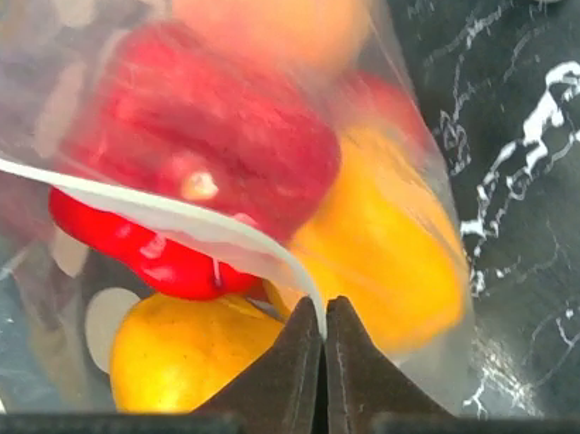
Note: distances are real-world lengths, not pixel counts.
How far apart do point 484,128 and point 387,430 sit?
344 millimetres

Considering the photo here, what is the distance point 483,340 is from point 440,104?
0.470 feet

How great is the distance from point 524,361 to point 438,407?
0.295m

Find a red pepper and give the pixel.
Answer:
[198,140]

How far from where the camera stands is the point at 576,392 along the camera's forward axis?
0.336m

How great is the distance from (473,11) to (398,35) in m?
0.046

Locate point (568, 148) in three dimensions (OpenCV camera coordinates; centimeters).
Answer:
(15.8, -3.9, 33.8)

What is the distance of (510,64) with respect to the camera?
0.350m

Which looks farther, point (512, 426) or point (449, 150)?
point (449, 150)

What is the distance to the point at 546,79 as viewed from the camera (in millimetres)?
342

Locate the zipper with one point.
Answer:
(14, 162)

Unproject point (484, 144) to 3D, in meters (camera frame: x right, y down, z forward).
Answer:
(0.115, -0.043, 0.355)

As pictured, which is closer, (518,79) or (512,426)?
(512,426)

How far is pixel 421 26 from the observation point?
36.9 cm

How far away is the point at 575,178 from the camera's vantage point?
0.336m

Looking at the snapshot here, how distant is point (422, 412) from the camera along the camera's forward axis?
8.0 cm

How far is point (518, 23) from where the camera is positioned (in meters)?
0.348

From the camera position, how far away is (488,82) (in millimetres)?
354

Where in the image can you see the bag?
(155, 97)
